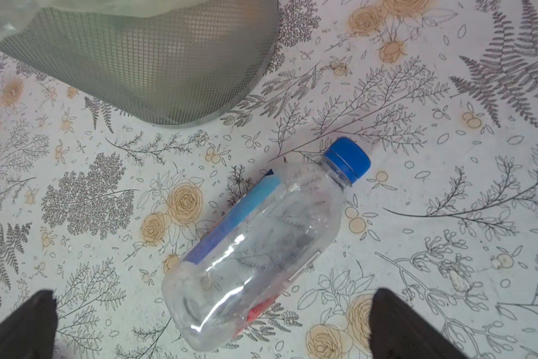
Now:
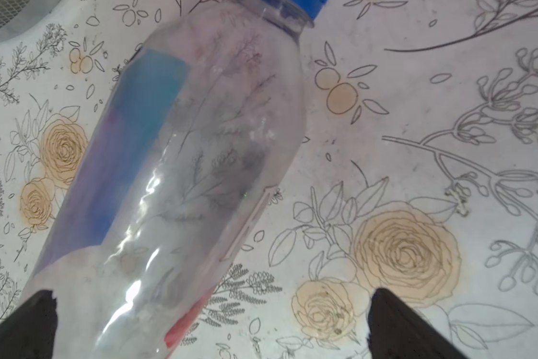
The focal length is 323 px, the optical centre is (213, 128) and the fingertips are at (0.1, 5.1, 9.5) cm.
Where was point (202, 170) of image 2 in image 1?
[270, 240]
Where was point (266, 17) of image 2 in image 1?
[330, 174]
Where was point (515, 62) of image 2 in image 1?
[443, 235]
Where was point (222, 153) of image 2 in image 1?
[284, 234]
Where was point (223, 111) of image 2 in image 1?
[291, 211]
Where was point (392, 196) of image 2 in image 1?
[375, 286]
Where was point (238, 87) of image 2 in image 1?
[302, 200]
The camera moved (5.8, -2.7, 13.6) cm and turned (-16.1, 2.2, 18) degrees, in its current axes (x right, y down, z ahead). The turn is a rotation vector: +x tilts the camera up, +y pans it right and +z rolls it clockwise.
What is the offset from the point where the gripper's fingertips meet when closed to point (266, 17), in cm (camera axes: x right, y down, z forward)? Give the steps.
Same point in image 1: (330, 174)
Lens distortion: small
Without the rotation = (330, 174) rotated by (16.1, -2.2, -18) degrees = (312, 47)
Shift in x = 312 - 266 = 46 px
Pixels from centre = 312 - 213 = 99 px
Depth = (focal length * move right - pixels from centre * move ahead) / shift = (323 * 5.8 - 99 * 13.6) / 46 = (1873.4 - 1346.4) / 46 = 527 / 46 = 11.5 cm
Right of the camera ≈ 1.9 cm
Down from the camera ≈ -3.7 cm
Offset = (right, down, depth) - fingertips = (1.9, -3.7, 11.5) - (0.1, 5.1, 9.5) = (1.8, -8.8, 2.0) cm
Would closing now pinch that exact spot? no
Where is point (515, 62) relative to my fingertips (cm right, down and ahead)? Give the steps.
Same point in image 1: (443, 235)
Lens distortion: small
Without the rotation = (443, 235) rotated by (16.1, -2.2, -18) degrees = (427, 71)
Shift in x = 427 - 515 = -88 px
Pixels from centre = 427 - 213 = 214 px
Depth = (focal length * move right - pixels from centre * move ahead) / shift = (323 * 5.8 - 214 * 13.6) / (-88) = (1873.4 - 2910.4) / (-88) = -1037 / (-88) = 11.8 cm
Right of the camera ≈ 11.1 cm
Down from the camera ≈ -2.2 cm
Offset = (right, down, depth) - fingertips = (11.1, -2.2, 11.8) - (0.1, 5.1, 9.5) = (11.0, -7.3, 2.3) cm
Would closing now pinch that exact spot? no
